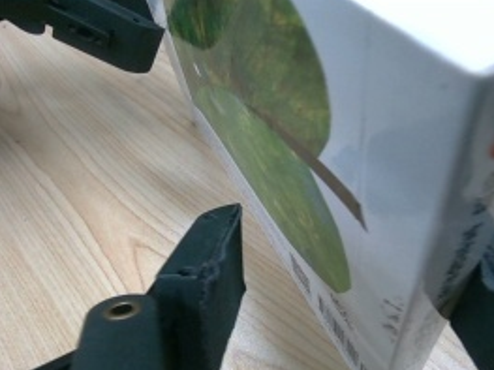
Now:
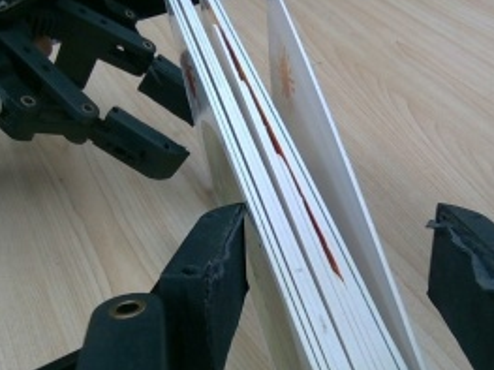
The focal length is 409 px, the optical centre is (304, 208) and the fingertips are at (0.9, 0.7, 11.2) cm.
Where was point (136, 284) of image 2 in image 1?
[118, 222]
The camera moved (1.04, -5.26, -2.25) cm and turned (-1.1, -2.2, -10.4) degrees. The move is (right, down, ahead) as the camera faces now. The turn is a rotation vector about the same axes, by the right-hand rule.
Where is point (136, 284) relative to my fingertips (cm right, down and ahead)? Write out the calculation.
In image 1: (118, 222)
Lens distortion: small
With the camera's turn undone = (118, 222) rotated by (1.1, 2.2, 10.4) degrees = (138, 182)
Shift in y = 182 - 284 = -102 px
Pixels from centre = 182 - 208 = -26 px
Depth = (focal length * move down - pixels from centre * move ahead) / shift = (409 * (-5.26) - (-26) * (-2.25)) / (-102) = (-2151.34 - 58.5) / (-102) = -2209.84 / (-102) = 21.7 cm
Right of the camera = (x - centre x) * depth / focal length = (136 - 304) * 21.7 / 409 = -8.9 cm
Down from the camera = (y - centre y) * depth / focal length = (284 - 208) * 21.7 / 409 = 4.0 cm
From the fingertips = (right, down, depth) - fingertips = (-8.9, 4.0, 21.7) - (0.9, 0.7, 11.2) = (-9.8, 3.3, 10.5) cm
If I closed now, would that point be between the fingertips? no
